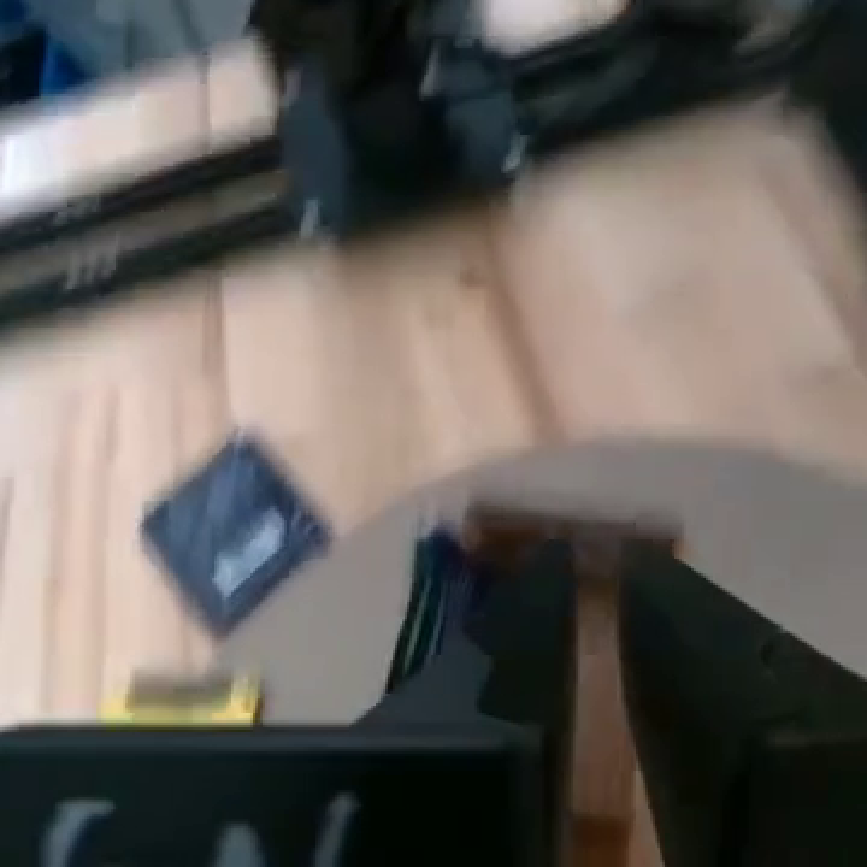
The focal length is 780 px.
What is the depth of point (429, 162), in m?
0.383
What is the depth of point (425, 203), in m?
0.390
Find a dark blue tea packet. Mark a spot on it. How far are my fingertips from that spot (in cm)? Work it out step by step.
Where the fingertips would meet: pixel (599, 577), depth ≈ 11.0 cm
Dark blue tea packet: pixel (234, 531), depth ≈ 33.0 cm
Forward = object depth - fingertip depth = 33.0 - 11.0 = 22.0 cm
Right of the fingertips ≈ -13.4 cm
Down from the fingertips ≈ 1.9 cm
Distance = sqrt(forward^2 + right^2 + down^2) = sqrt(22.0^2 + (-13.4)^2 + 1.9^2) = 25.8 cm
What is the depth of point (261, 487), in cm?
33.9
